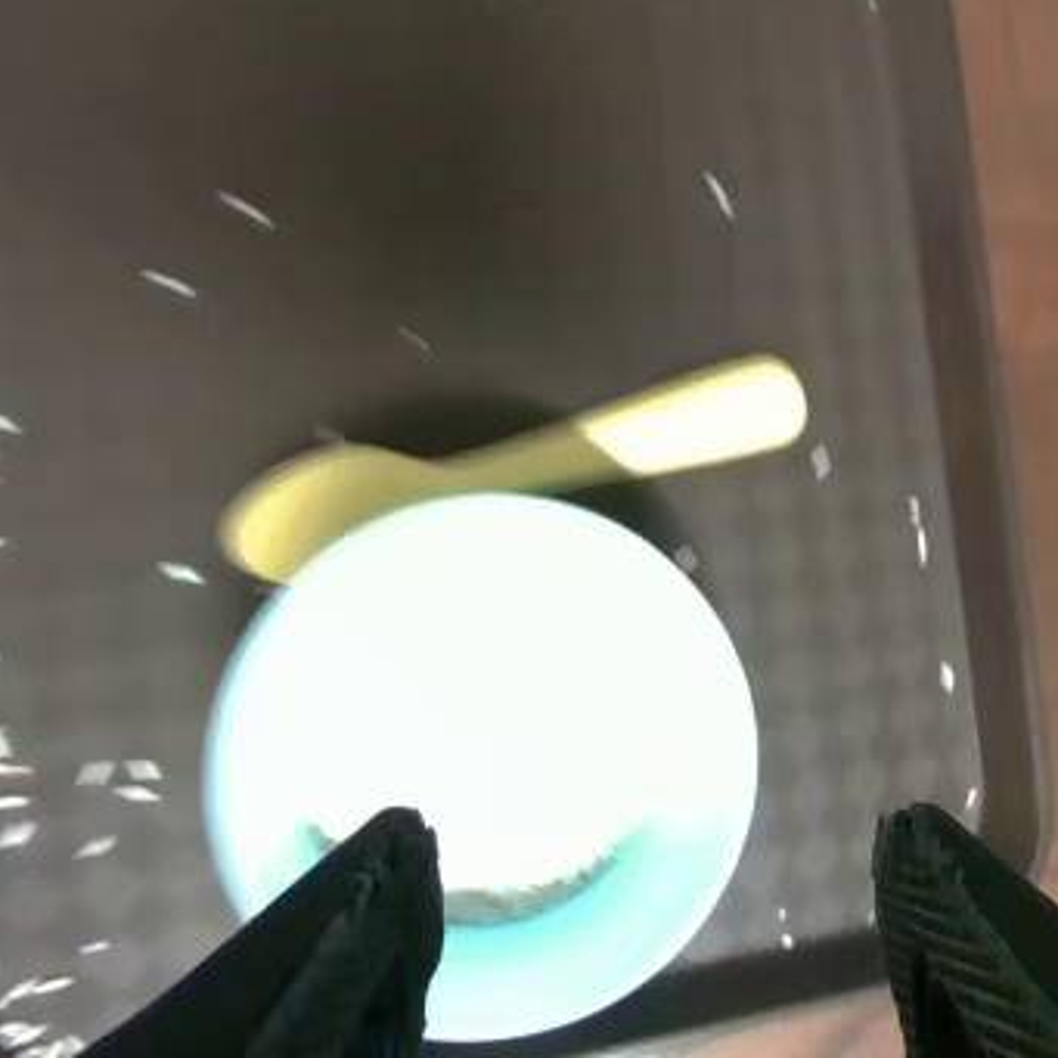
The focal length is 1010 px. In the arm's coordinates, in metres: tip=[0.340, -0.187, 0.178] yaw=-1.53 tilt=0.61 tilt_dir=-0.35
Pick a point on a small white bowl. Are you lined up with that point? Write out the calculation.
Small white bowl: at (488, 674)
Spot straight below the gripper: (469, 695)
Offset right in the picture ≈ 0.005 m
Offset up in the picture ≈ 0.006 m
Picture right, in the arm's axes = (cos(yaw), sin(yaw)) = (cos(-1.53), sin(-1.53)) = (0.041, -0.999)
Picture up, in the arm's axes = (-sin(yaw), cos(yaw)) = (0.999, 0.041)
Move = offset right × picture right + offset up × picture up = 0.005 × (0.041, -0.999) + 0.006 × (0.999, 0.041) = (0.006, -0.005) m
New position = tip + move = (0.340, -0.187) + (0.006, -0.005) = (0.346, -0.192) m
Distance to move = √(0.006² + (-0.005)²) = 0.008 m
Lined up (within 0.02 m)? 0.008 < 0.02, so yes
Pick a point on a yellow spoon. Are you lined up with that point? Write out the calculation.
Yellow spoon: at (721, 417)
Spot straight below the gripper: (469, 695)
Offset right in the picture ≈ 0.070 m
Offset up in the picture ≈ 0.078 m
Picture right, in the arm's axes = (cos(yaw), sin(yaw)) = (cos(-1.53), sin(-1.53)) = (0.041, -0.999)
Picture up, in the arm's axes = (-sin(yaw), cos(yaw)) = (0.999, 0.041)
Move = offset right × picture right + offset up × picture up = 0.070 × (0.041, -0.999) + 0.078 × (0.999, 0.041) = (0.081, -0.067) m
New position = tip + move = (0.340, -0.187) + (0.081, -0.067) = (0.421, -0.254) m
Distance to move = √(0.081² + (-0.067)²) = 0.105 m
Lined up (within 0.02 m)? 0.105 ≥ 0.02, so no
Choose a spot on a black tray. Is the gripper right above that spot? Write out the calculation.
Black tray: at (584, 159)
Spot straight below the gripper: (469, 695)
Offset right in the picture ≈ 0.029 m
Offset up in the picture ≈ 0.152 m
Picture right, in the arm's axes = (cos(yaw), sin(yaw)) = (cos(-1.53), sin(-1.53)) = (0.041, -0.999)
Picture up, in the arm's axes = (-sin(yaw), cos(yaw)) = (0.999, 0.041)
Move = offset right × picture right + offset up × picture up = 0.029 × (0.041, -0.999) + 0.152 × (0.999, 0.041) = (0.153, -0.023) m
New position = tip + move = (0.340, -0.187) + (0.153, -0.023) = (0.493, -0.210) m
Distance to move = √(0.153² + (-0.023)²) = 0.155 m
Lined up (within 0.02 m)? 0.155 ≥ 0.02, so no
